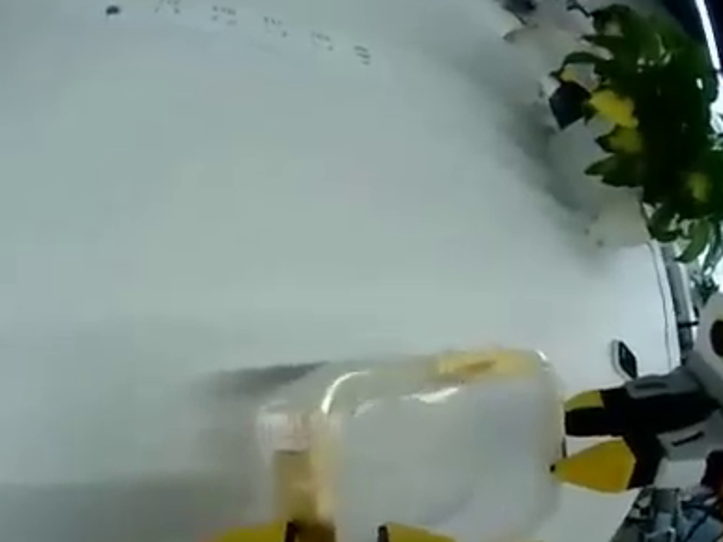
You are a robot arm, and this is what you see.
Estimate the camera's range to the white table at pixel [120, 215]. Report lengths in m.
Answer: 0.161 m
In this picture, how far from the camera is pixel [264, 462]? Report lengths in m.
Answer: 0.168 m
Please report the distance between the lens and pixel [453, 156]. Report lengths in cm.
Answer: 35.2 cm
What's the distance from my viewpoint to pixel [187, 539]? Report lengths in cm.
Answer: 13.2 cm
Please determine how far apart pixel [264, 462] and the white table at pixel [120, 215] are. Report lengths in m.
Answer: 0.138 m
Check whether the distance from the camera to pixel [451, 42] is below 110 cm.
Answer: yes
